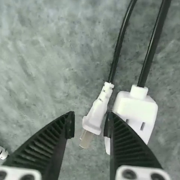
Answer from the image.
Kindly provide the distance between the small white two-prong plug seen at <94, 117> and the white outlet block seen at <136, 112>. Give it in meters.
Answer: Approximately 0.032 m.
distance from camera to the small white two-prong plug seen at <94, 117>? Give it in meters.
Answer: Approximately 0.129 m.
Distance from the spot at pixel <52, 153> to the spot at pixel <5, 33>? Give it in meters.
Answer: Approximately 0.093 m.
